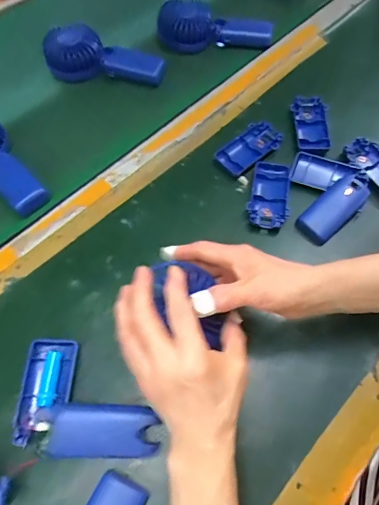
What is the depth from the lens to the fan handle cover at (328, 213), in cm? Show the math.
Edge pixels: (305, 236), (366, 176)
Actual size across the line of sight ≈ 10.2 cm
Apparent size = √((366 − 305)² + (236 − 176)²) = 86 px
Focal length ≈ 380 px
Distance = focal length × actual size / apparent size = 380 × 10.2 / 86 = 45.1 cm
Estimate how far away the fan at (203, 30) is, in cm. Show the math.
Edge pixels: (157, 24), (273, 34)
Actual size across the line of sight ≈ 19.2 cm
Apparent size = √((273 − 157)² + (34 − 24)²) = 116 px
Distance = focal length × actual size / apparent size = 380 × 19.2 / 116 = 62.9 cm
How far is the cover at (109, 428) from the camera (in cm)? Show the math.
Edge pixels: (45, 443), (158, 443)
Actual size across the line of sight ≈ 10.0 cm
Apparent size = 158 − 45 = 113 px
Distance = focal length × actual size / apparent size = 380 × 10.0 / 113 = 33.6 cm
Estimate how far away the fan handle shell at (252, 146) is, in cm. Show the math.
Edge pixels: (223, 168), (274, 128)
Actual size across the line of sight ≈ 8.6 cm
Apparent size = √((274 − 223)² + (168 − 128)²) = 65 px
Distance = focal length × actual size / apparent size = 380 × 8.6 / 65 = 50.3 cm
